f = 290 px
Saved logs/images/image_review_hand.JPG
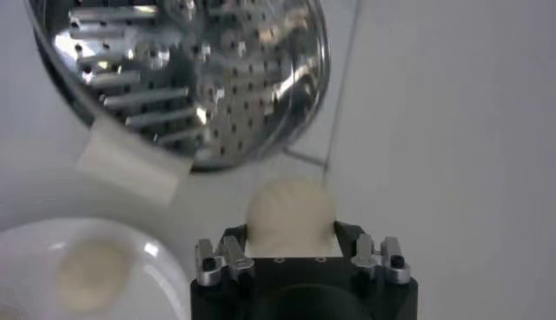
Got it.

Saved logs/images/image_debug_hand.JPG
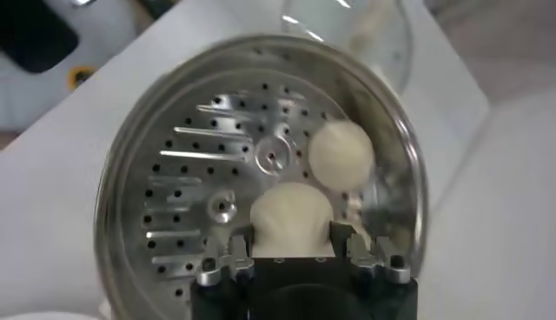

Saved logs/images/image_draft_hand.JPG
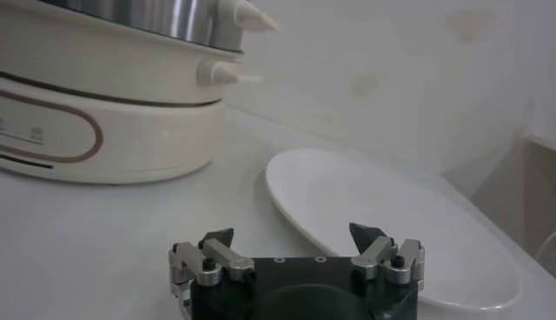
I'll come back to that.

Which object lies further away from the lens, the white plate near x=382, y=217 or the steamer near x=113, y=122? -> the white plate
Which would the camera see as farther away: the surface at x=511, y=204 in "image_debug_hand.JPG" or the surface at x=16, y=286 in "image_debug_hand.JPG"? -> the surface at x=511, y=204 in "image_debug_hand.JPG"
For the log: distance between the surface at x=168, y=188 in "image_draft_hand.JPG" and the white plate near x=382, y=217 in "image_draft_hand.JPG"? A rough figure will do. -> 0.27 metres
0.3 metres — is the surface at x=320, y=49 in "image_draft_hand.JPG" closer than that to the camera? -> no
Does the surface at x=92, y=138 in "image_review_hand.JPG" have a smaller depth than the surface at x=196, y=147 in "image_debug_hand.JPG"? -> yes
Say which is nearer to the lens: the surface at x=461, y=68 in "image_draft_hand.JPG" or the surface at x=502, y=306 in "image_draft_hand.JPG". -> the surface at x=502, y=306 in "image_draft_hand.JPG"
